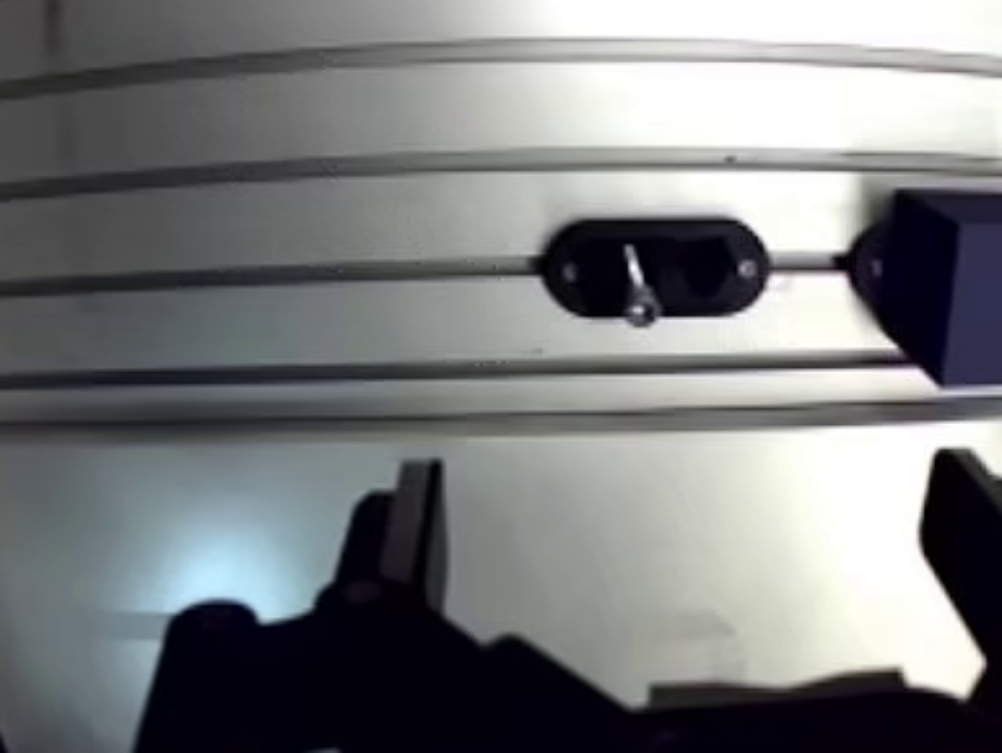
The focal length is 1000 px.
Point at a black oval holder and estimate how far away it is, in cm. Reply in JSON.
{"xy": [715, 271], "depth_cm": 44.2}
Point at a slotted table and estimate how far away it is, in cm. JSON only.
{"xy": [455, 99], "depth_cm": 43.1}
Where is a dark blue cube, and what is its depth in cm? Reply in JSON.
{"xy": [998, 286], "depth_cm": 39.4}
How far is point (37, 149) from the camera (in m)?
0.43
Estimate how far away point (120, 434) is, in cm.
47.6
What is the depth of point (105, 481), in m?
0.48
